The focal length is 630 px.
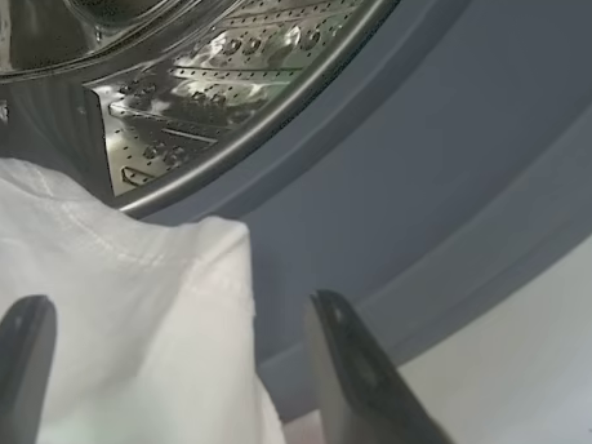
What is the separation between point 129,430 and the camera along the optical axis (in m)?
0.115

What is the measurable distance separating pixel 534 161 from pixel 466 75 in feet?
0.081

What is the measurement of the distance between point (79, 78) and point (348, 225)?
14.13 inches

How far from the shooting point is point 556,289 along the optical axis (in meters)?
0.154

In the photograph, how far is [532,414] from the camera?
188mm

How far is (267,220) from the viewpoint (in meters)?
0.161

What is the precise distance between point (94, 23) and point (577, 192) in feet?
1.323

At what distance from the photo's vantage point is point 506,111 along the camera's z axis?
124 mm

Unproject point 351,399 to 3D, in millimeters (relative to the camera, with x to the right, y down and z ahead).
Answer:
(7, 23, 83)

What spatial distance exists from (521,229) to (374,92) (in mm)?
46

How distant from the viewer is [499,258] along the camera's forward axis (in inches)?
5.17

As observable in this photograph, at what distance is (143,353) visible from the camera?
0.119 meters

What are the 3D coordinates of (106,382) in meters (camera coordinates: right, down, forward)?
(-0.036, 0.032, 0.117)

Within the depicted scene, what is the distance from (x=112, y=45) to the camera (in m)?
0.454

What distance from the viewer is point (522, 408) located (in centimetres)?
18.7

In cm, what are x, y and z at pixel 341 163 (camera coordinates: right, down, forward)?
(1.1, -1.3, 15.2)
